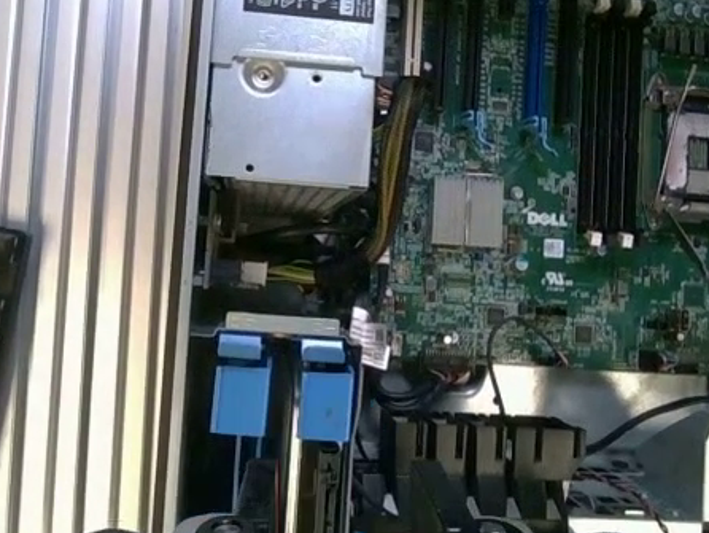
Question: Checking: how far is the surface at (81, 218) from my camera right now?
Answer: Roughly 37.7 cm

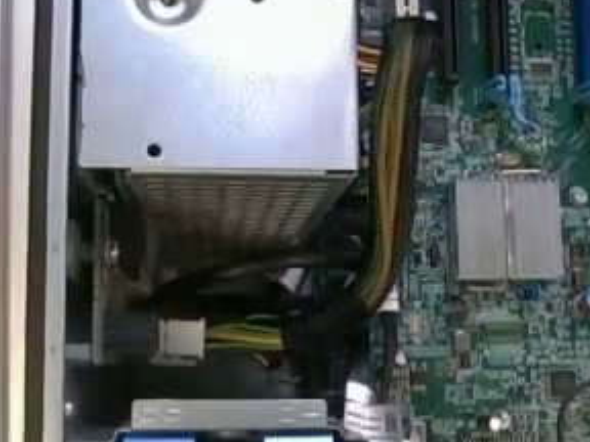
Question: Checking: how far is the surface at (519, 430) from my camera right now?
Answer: Roughly 31.9 cm

